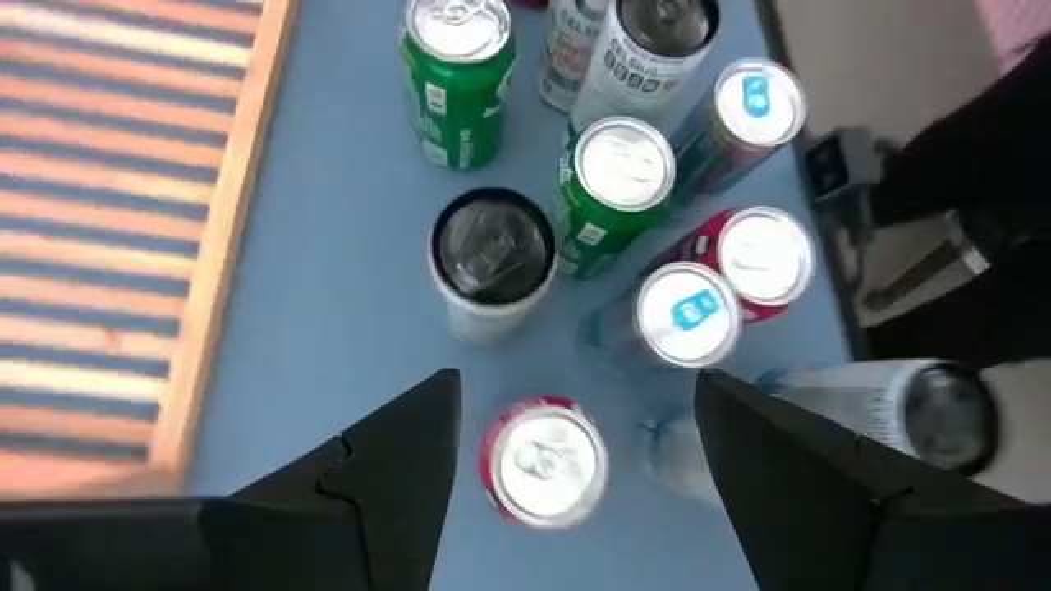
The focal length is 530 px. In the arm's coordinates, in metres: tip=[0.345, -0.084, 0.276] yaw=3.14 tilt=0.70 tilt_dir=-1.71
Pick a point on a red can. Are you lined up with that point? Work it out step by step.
Red can: at (542, 463)
Where the gripper would land if it went straight down: (517, 446)
Error right in the image ≈ 0.011 m
Error up in the image ≈ -0.008 m
Image right, in the arm's axes = (cos(yaw), sin(yaw)) = (cos(3.14), sin(3.14)) = (-1.000, 0.002)
Image up, in the arm's axes = (-sin(yaw), cos(yaw)) = (-0.002, -1.000)
Move = error right · image right + error up · image up = 0.011 · (-1.000, 0.002) + (-0.008) · (-0.002, -1.000) = (-0.011, 0.008) m
Target = tip + move = (0.345, -0.084) + (-0.011, 0.008) = (0.334, -0.076) m
Length of the move = √((-0.011)² + 0.008²) = 0.014 m
Lined up (within 0.02 m)? 0.014 < 0.02, so yes
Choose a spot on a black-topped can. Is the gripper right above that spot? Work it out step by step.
Black-topped can: at (490, 263)
Where the gripper would land if it went straight down: (517, 446)
Error right in the image ≈ -0.016 m
Error up in the image ≈ 0.074 m
Image right, in the arm's axes = (cos(yaw), sin(yaw)) = (cos(3.14), sin(3.14)) = (-1.000, 0.002)
Image up, in the arm's axes = (-sin(yaw), cos(yaw)) = (-0.002, -1.000)
Move = error right · image right + error up · image up = -0.016 · (-1.000, 0.002) + 0.074 · (-0.002, -1.000) = (0.016, -0.074) m
Target = tip + move = (0.345, -0.084) + (0.016, -0.074) = (0.361, -0.158) m
Length of the move = √(0.016² + (-0.074)²) = 0.076 m
Lined up (within 0.02 m)? 0.076 ≥ 0.02, so no
